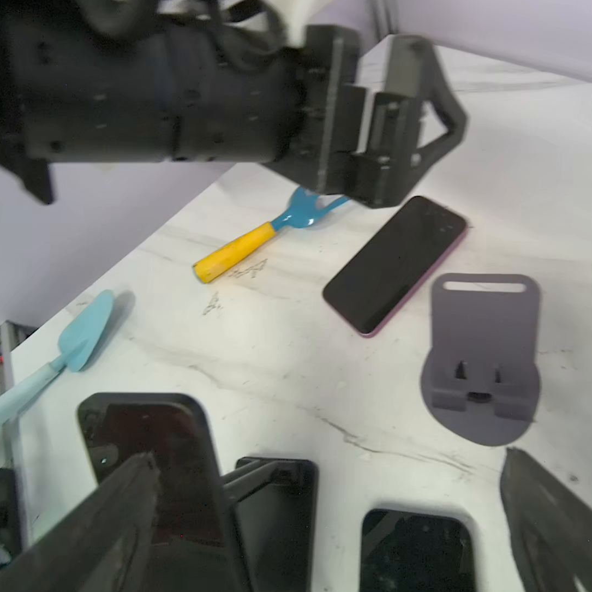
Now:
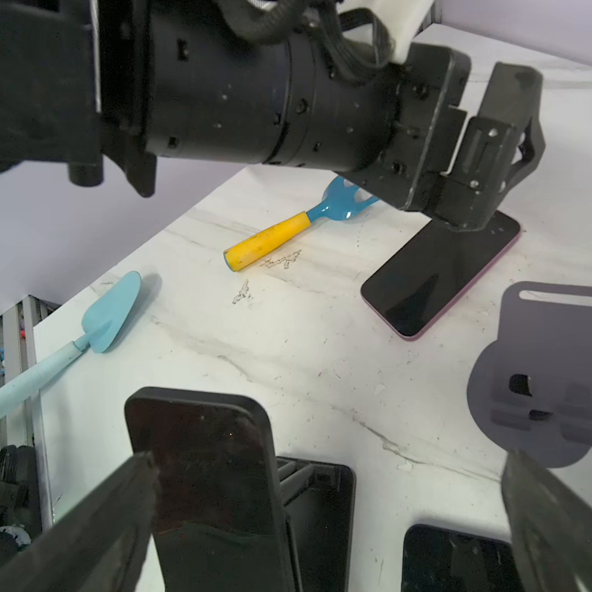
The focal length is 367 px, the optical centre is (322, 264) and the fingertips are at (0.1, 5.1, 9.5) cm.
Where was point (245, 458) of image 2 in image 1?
[185, 454]
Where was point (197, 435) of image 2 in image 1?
[141, 435]
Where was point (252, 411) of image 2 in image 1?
[189, 406]
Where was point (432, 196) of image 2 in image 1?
[348, 176]
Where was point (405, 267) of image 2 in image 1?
[362, 267]
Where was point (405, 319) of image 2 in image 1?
[362, 317]
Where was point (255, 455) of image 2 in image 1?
[193, 450]
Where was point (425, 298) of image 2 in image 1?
[380, 296]
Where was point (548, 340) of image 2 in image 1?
[474, 327]
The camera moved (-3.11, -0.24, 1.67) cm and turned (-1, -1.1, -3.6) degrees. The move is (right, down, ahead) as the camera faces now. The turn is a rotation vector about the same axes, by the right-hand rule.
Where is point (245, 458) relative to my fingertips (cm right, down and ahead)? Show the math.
Match in image 1: (185, 454)
Lens distortion: small
Without the rotation = (185, 454) rotated by (1, 1.1, 3.6) degrees = (183, 436)
Disparity in x = 183 - 245 = -62 px
Pixels from centre = 183 - 322 = -139 px
Depth = (focal length × move right - pixels from centre × move ahead) / disparity = (367 × (-3.11) - (-139) × 1.67) / (-62) = (-1141.37 - (-232.13)) / (-62) = -909.24 / (-62) = 14.7 cm
Right of the camera ≈ -3.1 cm
Down from the camera ≈ 7.2 cm
From the fingertips = (right, down, depth) - fingertips = (-3.1, 7.2, 14.7) - (0.1, 5.1, 9.5) = (-3.2, 2.1, 5.2) cm
Between the fingers? no
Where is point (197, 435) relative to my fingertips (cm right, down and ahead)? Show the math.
Match in image 1: (141, 435)
Lens distortion: small
Without the rotation = (141, 435) rotated by (1, 1.1, 3.6) degrees = (141, 414)
Disparity in x = 141 - 197 = -56 px
Pixels from centre = 141 - 322 = -181 px
Depth = (focal length × move right - pixels from centre × move ahead) / disparity = (367 × (-3.11) - (-181) × 1.67) / (-56) = (-1141.37 - (-302.27)) / (-56) = -839.1 / (-56) = 15.0 cm
Right of the camera ≈ -5.1 cm
Down from the camera ≈ 6.5 cm
From the fingertips = (right, down, depth) - fingertips = (-5.1, 6.5, 15.0) - (0.1, 5.1, 9.5) = (-5.2, 1.4, 5.5) cm
Between the fingers? no
